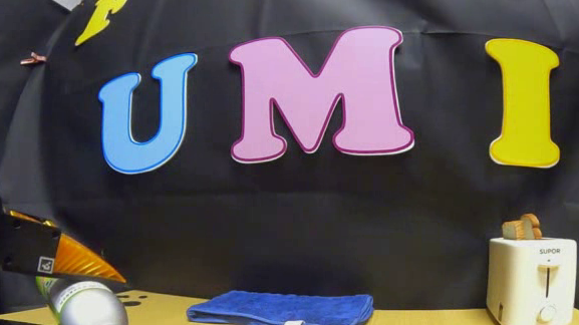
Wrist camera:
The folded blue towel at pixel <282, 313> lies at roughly 521 millimetres from the camera.
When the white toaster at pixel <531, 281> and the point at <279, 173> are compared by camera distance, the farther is the point at <279, 173>.
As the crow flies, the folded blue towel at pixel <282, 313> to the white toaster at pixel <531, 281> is 436 millimetres.
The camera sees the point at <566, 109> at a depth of 465 millimetres.
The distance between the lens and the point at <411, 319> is 499 millimetres.
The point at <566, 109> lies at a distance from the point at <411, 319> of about 585 millimetres.
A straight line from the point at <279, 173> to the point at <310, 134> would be 109 millimetres long.
